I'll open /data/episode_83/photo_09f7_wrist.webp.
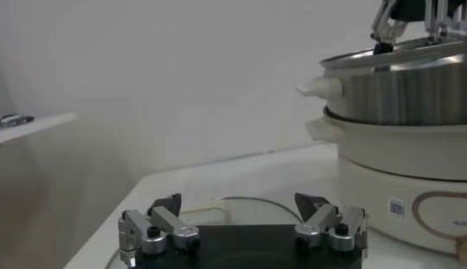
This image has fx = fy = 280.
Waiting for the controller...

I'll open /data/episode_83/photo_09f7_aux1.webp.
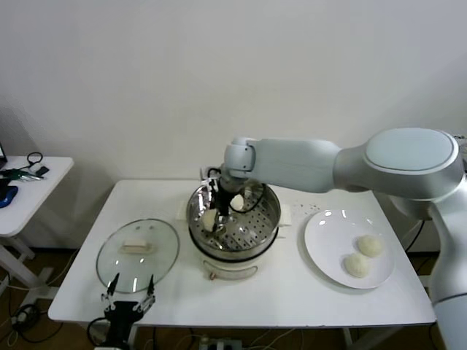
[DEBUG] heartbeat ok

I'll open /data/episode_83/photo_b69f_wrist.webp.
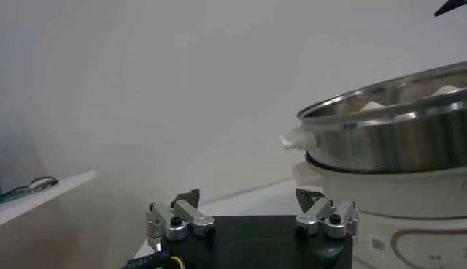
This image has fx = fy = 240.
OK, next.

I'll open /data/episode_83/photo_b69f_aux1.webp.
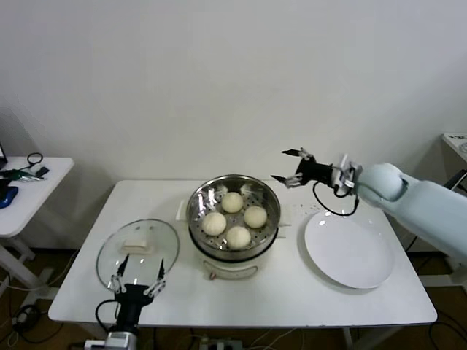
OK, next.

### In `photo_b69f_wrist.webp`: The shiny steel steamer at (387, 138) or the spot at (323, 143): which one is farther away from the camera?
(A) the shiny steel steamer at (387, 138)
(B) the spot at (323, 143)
(B)

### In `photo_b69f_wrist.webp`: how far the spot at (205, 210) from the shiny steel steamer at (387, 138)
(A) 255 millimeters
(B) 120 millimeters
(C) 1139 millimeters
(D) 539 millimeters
(D)

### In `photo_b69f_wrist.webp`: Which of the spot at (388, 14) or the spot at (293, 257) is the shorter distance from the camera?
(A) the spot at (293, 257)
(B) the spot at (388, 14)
(A)

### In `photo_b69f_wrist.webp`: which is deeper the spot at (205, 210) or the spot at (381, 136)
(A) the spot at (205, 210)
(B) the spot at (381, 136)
(A)

